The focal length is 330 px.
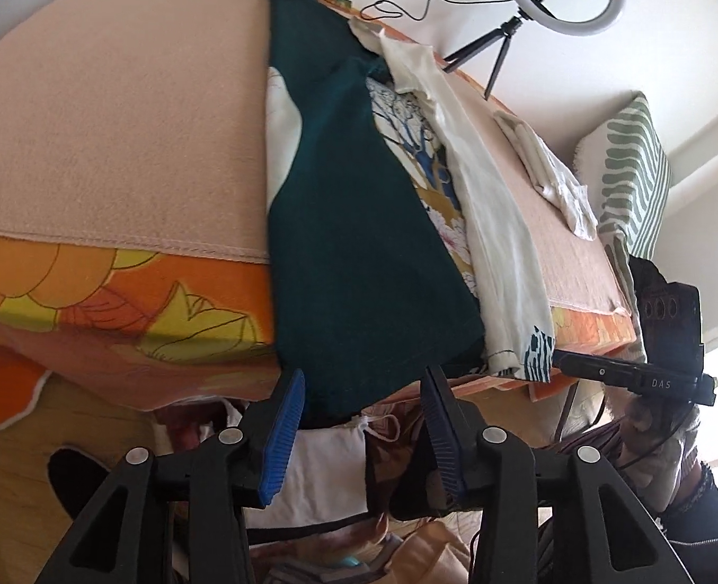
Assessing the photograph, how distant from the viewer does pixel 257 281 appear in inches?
5.65

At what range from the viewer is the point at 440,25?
506 mm

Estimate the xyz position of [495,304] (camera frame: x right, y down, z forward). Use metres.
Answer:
(0.096, 0.009, 0.215)

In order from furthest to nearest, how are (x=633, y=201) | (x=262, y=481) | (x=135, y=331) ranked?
1. (x=633, y=201)
2. (x=135, y=331)
3. (x=262, y=481)

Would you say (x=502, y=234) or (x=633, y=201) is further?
(x=633, y=201)

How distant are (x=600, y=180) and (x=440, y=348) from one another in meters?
0.95

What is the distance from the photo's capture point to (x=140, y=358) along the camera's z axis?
0.405ft

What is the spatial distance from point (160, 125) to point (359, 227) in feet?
0.45

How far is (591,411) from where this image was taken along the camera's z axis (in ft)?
3.47

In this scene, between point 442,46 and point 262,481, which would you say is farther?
point 442,46

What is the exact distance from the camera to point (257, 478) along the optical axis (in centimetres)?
6.3

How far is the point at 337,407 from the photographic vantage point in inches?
5.62

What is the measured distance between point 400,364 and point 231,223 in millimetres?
110

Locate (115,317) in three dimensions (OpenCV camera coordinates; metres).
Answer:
(-0.097, 0.010, 0.103)

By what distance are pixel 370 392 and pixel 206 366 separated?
0.08 meters

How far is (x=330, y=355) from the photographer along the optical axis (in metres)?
0.15

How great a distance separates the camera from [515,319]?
22.7 cm

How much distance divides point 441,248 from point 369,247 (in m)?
0.06

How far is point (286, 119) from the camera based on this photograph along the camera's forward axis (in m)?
0.19

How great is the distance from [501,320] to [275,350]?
6.07 inches

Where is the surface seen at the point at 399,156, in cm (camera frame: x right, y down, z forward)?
(3.3, -11.0, 24.9)

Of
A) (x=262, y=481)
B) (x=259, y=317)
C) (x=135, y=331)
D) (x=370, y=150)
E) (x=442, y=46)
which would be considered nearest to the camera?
(x=262, y=481)

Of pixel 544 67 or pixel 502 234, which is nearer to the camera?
pixel 502 234
